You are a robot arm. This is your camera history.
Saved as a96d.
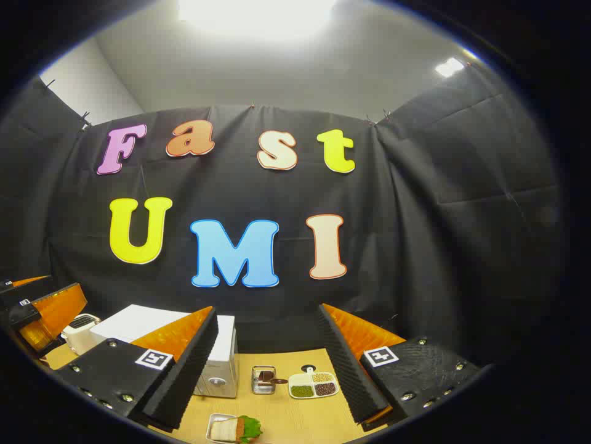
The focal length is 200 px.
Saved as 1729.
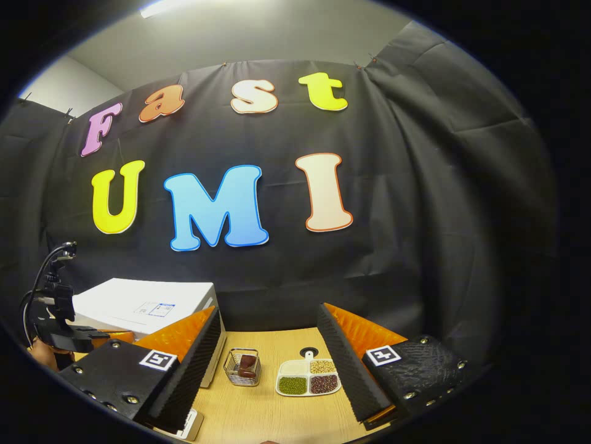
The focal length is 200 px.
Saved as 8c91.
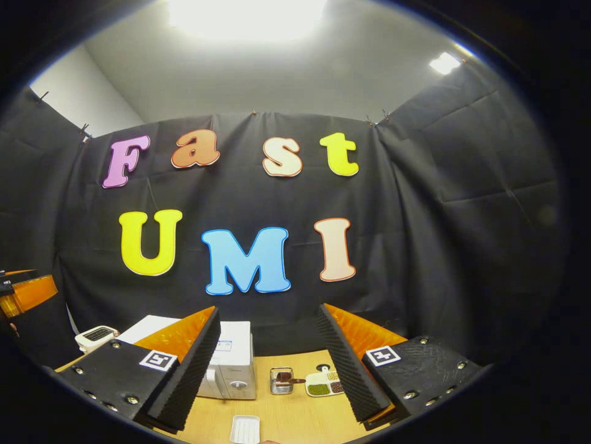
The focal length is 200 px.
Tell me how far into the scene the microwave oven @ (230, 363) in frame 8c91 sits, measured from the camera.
13.2 in
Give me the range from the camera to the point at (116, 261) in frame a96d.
21.2 in
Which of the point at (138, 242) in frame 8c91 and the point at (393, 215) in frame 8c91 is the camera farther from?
the point at (393, 215) in frame 8c91
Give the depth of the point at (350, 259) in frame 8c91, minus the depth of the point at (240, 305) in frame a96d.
6.1 in
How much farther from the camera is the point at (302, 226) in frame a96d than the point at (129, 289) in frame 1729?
16.8 in
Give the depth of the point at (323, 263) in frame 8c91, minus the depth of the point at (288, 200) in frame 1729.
6.6 in
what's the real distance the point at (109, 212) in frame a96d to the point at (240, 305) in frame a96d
28.8 in
